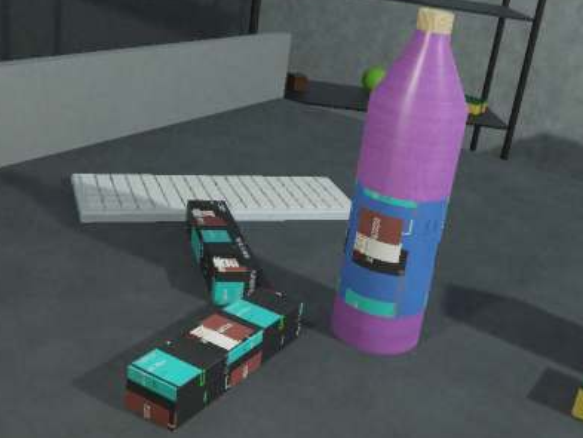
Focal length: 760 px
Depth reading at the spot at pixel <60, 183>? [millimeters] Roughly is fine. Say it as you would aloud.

One thousand six millimetres

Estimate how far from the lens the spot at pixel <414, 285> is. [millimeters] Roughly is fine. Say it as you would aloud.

Six hundred ninety-three millimetres

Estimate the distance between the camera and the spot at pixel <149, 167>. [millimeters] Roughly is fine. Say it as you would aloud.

One thousand one hundred eight millimetres

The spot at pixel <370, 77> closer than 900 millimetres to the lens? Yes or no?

No

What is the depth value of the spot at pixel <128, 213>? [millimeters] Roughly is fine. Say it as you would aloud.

Nine hundred thirteen millimetres

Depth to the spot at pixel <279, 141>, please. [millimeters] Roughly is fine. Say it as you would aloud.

One thousand three hundred twelve millimetres

